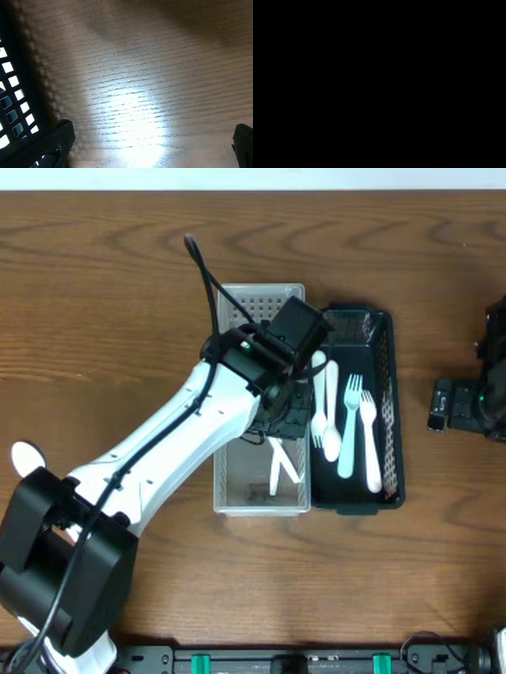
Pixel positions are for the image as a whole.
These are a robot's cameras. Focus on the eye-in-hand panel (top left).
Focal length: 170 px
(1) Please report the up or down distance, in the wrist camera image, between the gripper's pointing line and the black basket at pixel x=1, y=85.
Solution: Should be 0.8 cm up.
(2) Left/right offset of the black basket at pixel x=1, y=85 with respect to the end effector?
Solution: 11.7 cm left or so.
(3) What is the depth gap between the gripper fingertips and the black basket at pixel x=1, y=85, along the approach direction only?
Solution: 4.3 cm ahead.
